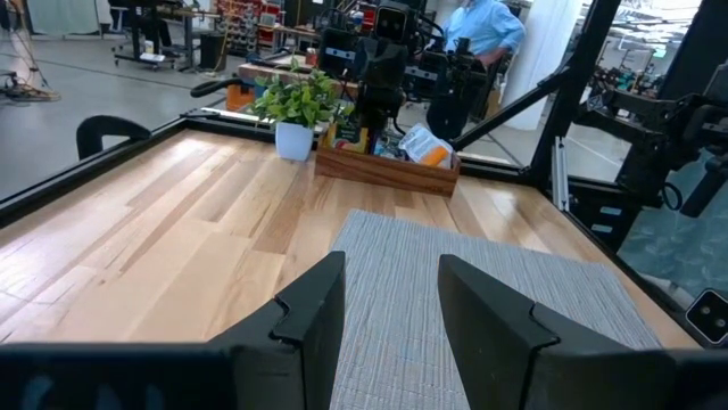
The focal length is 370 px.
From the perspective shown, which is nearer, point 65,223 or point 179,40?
point 65,223

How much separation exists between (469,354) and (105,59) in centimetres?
643.9

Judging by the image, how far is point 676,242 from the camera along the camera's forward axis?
1657 mm

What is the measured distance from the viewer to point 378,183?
0.634m

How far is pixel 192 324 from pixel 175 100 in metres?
4.233

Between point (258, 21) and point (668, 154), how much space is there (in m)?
4.639

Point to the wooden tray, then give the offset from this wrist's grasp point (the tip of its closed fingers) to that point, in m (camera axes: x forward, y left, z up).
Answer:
(387, 172), offset (0.516, -0.025, 0.079)

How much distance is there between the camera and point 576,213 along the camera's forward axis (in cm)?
77.5

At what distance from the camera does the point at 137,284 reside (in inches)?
12.84

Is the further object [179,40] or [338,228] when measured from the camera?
[179,40]

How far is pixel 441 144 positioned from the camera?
2.135 ft

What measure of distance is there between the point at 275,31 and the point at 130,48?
2178mm

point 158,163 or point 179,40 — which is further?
point 179,40

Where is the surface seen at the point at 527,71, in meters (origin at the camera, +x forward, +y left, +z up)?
(3.946, -1.735, 1.471)

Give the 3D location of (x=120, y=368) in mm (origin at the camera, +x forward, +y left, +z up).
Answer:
(34, 23, -15)

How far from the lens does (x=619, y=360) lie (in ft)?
0.142

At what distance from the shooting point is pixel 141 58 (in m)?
4.771

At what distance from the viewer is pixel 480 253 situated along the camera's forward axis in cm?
48.0
